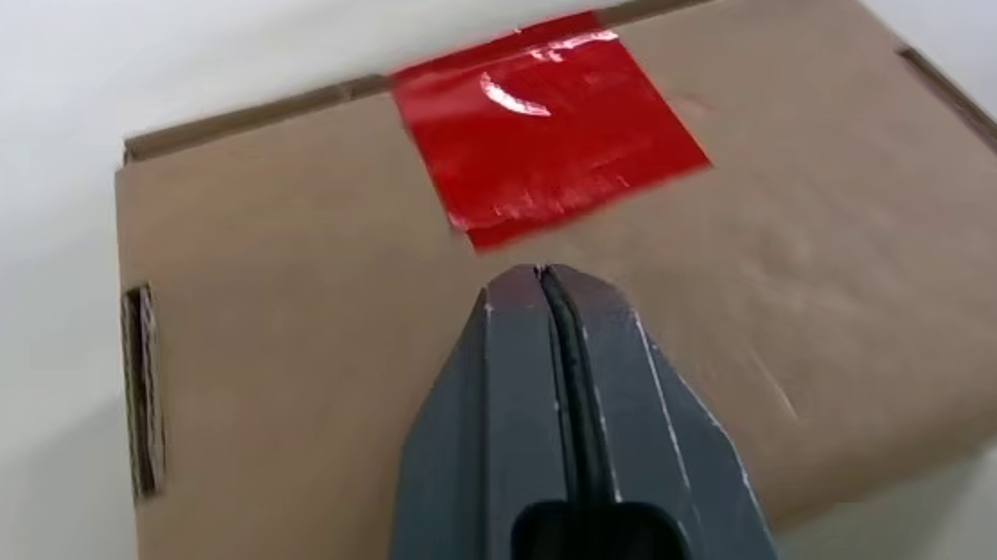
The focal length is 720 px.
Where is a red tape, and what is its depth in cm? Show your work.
Position in the image: (539, 122)
Opposite edges: (428, 167), (648, 81)
Apparent span = √((648 - 428)² + (167 - 81)²) = 236 px
Physical span ≈ 4.4 cm
Distance = focal length · physical span / apparent span = 720 · 4.4 / 236 = 13.4 cm
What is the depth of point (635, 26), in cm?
14.0
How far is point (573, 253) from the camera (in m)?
0.11
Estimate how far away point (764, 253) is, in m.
0.11
